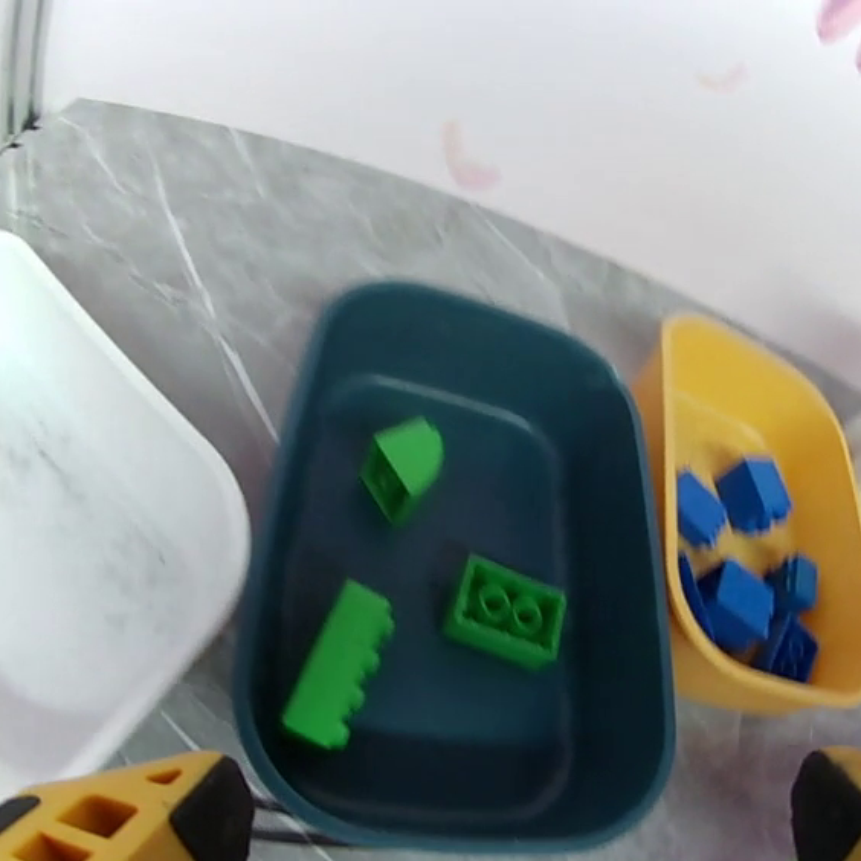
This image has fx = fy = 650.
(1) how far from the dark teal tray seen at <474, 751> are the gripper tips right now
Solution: 18.2 cm
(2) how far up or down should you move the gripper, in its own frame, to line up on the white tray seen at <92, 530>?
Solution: 3.9 cm down
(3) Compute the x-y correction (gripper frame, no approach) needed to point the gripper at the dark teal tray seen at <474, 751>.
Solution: 2.5 cm to the left; 13.7 cm down
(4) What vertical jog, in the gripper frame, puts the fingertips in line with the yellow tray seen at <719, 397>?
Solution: 6.9 cm down
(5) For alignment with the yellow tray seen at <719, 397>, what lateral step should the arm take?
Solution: 13.7 cm to the right
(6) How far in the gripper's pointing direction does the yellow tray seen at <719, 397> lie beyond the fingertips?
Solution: 36.3 cm
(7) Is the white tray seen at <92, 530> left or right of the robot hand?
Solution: Left
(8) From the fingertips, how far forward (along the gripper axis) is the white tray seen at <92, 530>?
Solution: 13.3 cm
